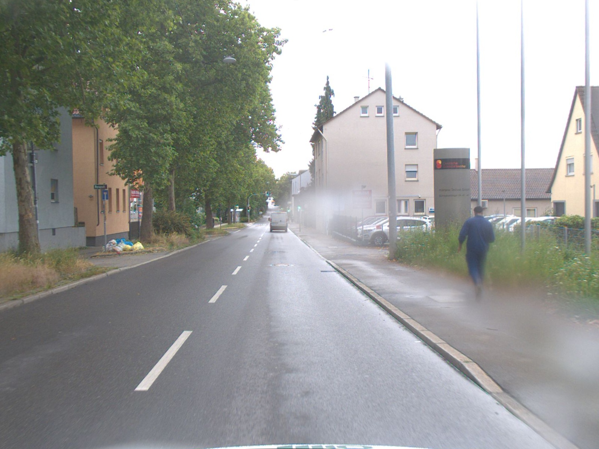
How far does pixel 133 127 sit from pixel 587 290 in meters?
18.8

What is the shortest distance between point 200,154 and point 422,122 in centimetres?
2541

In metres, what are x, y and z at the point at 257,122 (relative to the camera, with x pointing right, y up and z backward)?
(-4.09, 9.29, -57.96)

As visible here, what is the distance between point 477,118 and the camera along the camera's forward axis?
17.3m

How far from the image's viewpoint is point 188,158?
35.6 metres

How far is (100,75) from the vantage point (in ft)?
51.7

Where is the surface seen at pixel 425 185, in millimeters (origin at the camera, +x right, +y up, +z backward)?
(11638, 3446, -55929)

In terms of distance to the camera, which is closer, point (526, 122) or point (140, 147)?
point (526, 122)

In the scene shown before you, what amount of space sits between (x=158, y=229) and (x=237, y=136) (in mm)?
24235

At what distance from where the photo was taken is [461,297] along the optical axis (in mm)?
11565

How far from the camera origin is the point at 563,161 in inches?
1801

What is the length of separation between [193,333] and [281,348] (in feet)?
5.07

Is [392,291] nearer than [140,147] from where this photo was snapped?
Yes

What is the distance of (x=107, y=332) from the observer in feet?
27.7

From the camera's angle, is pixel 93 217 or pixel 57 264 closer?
pixel 57 264

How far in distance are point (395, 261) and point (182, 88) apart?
11.9 meters

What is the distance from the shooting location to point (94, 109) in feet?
62.3

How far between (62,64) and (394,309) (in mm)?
8755

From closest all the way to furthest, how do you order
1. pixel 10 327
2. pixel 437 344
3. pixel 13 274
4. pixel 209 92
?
pixel 437 344, pixel 10 327, pixel 13 274, pixel 209 92

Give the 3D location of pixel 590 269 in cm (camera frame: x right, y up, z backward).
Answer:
(474, -70, -991)

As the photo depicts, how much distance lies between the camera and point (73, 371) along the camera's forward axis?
625 cm

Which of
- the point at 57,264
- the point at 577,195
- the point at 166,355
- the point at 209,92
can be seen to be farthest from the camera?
the point at 577,195

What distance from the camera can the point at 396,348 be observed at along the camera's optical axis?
752 centimetres
